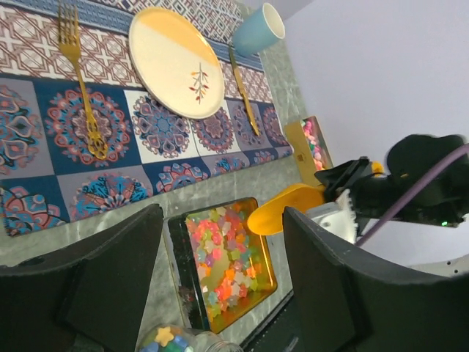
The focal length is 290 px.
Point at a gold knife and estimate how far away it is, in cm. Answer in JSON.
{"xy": [242, 88], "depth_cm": 65.3}
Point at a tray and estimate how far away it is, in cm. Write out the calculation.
Position in the image: (215, 254)
Endpoints: (207, 207), (234, 320)
Apparent size = √((234 - 207)² + (320 - 207)²) = 116 px
Real size ≈ 17.9 cm
Distance from the camera = focal length · real size / apparent size = 290 · 17.9 / 116 = 44.8 cm
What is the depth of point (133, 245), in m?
0.11
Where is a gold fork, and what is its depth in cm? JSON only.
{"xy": [69, 36], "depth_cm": 38.0}
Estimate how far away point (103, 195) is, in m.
0.36
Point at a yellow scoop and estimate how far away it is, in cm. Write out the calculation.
Position in the image: (303, 197)
Endpoints: (251, 230), (319, 186)
Apparent size = √((319 - 251)² + (230 - 186)²) = 81 px
Real size ≈ 12.7 cm
Distance from the camera = focal length · real size / apparent size = 290 · 12.7 / 81 = 45.5 cm
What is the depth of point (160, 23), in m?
0.50
